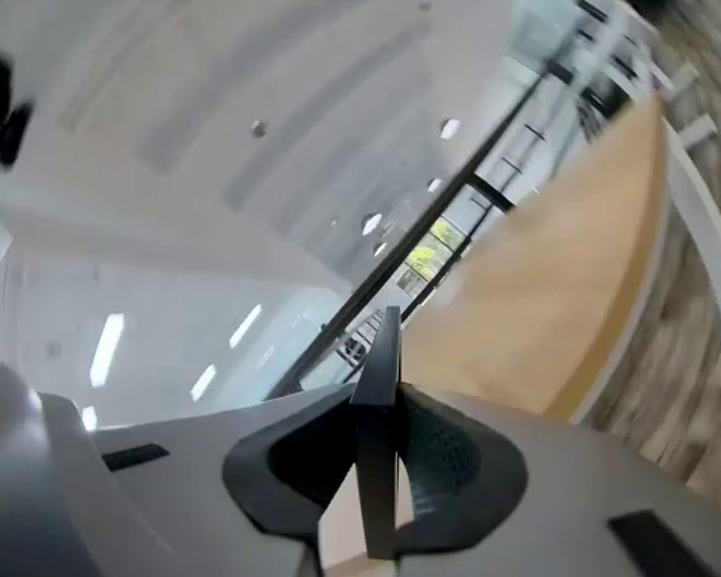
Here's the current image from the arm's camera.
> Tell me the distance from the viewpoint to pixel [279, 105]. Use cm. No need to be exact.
263 centimetres
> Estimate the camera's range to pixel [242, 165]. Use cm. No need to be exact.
295 centimetres
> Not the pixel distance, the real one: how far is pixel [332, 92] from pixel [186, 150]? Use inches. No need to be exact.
98 inches
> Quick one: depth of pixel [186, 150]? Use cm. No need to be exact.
208 centimetres
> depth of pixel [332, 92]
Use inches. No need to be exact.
120 inches
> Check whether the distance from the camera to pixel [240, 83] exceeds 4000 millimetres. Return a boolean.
false
